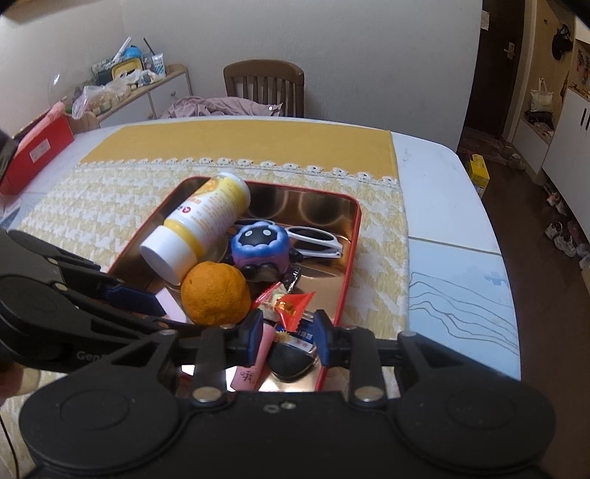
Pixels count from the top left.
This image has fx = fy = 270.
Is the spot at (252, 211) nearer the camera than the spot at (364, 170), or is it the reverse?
The spot at (252, 211).
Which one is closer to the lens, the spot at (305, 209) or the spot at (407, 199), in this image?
The spot at (305, 209).
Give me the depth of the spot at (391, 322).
21.9 centimetres.
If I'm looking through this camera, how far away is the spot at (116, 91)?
73.1 centimetres.
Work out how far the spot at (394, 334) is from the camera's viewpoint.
21.2 centimetres.
